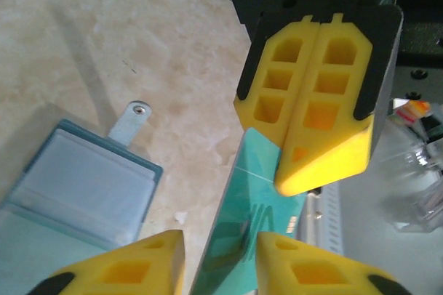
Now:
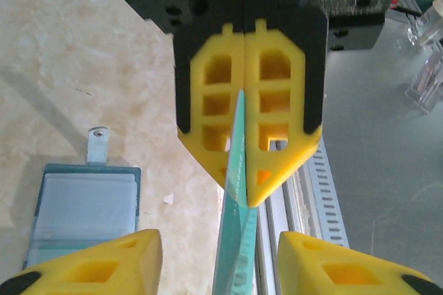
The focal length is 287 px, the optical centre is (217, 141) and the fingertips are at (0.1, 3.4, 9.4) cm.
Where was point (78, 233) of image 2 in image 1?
[69, 215]
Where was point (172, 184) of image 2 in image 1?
[189, 202]
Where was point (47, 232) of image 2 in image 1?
[29, 197]
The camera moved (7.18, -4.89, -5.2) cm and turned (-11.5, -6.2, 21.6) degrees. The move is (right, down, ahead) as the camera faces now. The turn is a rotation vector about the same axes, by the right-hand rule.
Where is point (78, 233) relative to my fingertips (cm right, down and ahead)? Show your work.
In image 1: (69, 215)
Lens distortion: small
Without the rotation = (69, 215) rotated by (11.5, 6.2, -21.6) degrees = (135, 194)
Parallax in x = 135 - 78 = 57 px
Pixels from centre = 135 - 217 = -82 px
Depth = (focal length · move right - pixels from centre · move ahead) / parallax = (287 · 7.18 - (-82) · (-5.2)) / 57 = (2060.66 - 426.4) / 57 = 1634.26 / 57 = 28.7 cm
Right of the camera ≈ -14.0 cm
Down from the camera ≈ 9.3 cm
Offset = (right, down, depth) - fingertips = (-14.0, 9.3, 28.7) - (0.1, 3.4, 9.4) = (-14.1, 5.9, 19.3) cm
Between the fingers? no
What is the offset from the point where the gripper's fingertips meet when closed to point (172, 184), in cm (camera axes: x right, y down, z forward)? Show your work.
In image 1: (189, 202)
Lens distortion: small
Without the rotation = (189, 202) rotated by (11.5, 6.2, -21.6) degrees = (233, 145)
Parallax in x = 233 - 172 = 61 px
Pixels from centre = 233 - 217 = 16 px
Depth = (focal length · move right - pixels from centre · move ahead) / parallax = (287 · 7.18 - 16 · (-5.2)) / 61 = (2060.66 - (-83.2)) / 61 = 2143.86 / 61 = 35.1 cm
Right of the camera = (x - centre x) · depth / focal length = (172 - 217) · 35.1 / 287 = -5.5 cm
Down from the camera = (y - centre y) · depth / focal length = (184 - 141) · 35.1 / 287 = 5.3 cm
Offset = (right, down, depth) - fingertips = (-5.5, 5.3, 35.1) - (0.1, 3.4, 9.4) = (-5.6, 1.9, 25.7) cm
Between the fingers? no
